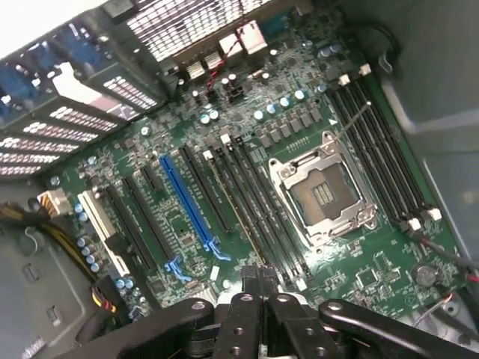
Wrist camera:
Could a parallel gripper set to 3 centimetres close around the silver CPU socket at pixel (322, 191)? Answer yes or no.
No.

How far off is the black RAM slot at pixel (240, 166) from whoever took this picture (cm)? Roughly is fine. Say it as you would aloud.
Twenty-eight centimetres.

